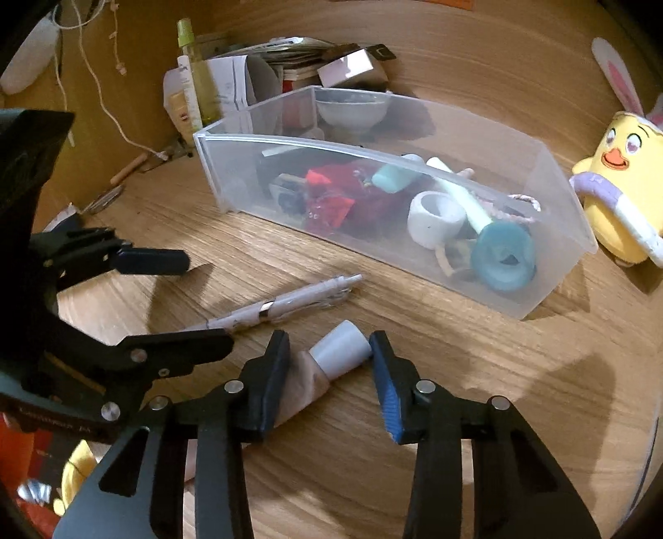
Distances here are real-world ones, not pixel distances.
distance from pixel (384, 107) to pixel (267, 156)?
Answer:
Around 155 mm
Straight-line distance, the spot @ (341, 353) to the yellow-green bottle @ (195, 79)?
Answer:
Around 364 mm
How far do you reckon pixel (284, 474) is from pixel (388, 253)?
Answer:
Around 134 mm
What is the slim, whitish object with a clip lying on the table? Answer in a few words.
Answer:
A pen
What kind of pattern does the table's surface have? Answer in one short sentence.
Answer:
The table has a light brown wood-grain pattern.
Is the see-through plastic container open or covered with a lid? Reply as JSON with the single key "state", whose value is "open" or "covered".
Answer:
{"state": "open"}
